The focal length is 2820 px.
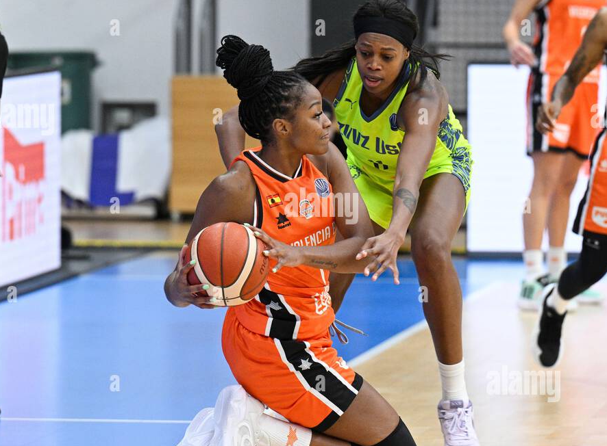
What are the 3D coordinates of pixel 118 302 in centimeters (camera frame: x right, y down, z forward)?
(-117, 50, 1780)

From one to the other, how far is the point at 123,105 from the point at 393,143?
2028cm

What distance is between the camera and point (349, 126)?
33.6 feet

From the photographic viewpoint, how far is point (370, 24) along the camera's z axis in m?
9.58

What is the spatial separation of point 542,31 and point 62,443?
25.7 ft

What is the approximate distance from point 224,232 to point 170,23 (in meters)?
22.1

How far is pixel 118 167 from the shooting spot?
2600 cm

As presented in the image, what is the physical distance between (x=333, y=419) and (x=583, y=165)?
38.9 ft

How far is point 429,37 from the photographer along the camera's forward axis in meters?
26.3

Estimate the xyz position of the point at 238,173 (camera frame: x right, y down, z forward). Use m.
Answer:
(-0.20, -0.15, 8.76)

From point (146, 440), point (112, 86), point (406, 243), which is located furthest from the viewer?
point (112, 86)

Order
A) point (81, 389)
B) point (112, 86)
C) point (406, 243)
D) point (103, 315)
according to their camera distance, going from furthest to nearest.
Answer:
point (112, 86) → point (406, 243) → point (103, 315) → point (81, 389)

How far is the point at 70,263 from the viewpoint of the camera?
20.7m

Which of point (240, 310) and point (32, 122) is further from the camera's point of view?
point (32, 122)

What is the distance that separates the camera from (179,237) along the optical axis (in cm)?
2349

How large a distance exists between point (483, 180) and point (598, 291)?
3.65m

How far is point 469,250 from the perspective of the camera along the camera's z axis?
71.4 ft

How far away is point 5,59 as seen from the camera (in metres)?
11.9

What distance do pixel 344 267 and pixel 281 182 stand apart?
0.37 metres

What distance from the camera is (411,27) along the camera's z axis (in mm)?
9689

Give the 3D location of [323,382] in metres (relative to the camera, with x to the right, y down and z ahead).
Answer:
(0.06, 0.50, 8.85)

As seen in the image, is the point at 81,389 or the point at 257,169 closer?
the point at 257,169

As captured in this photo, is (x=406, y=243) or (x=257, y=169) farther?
(x=406, y=243)
